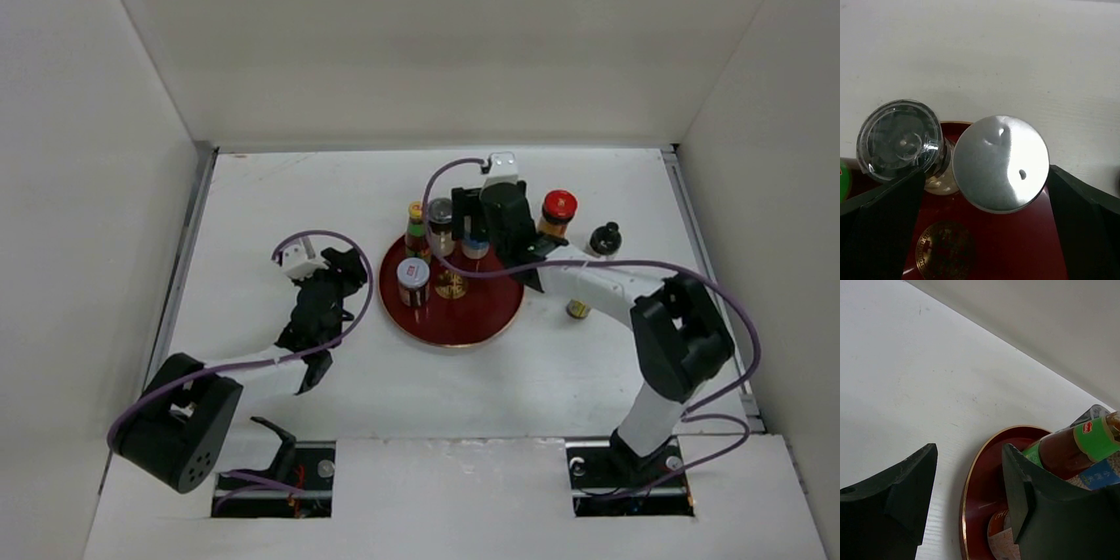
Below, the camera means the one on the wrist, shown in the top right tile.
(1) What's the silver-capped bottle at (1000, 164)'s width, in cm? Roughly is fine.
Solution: roughly 6 cm
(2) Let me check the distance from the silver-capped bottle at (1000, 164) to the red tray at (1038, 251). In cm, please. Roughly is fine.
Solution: roughly 17 cm
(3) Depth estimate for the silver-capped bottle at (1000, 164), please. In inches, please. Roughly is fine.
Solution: roughly 5 in
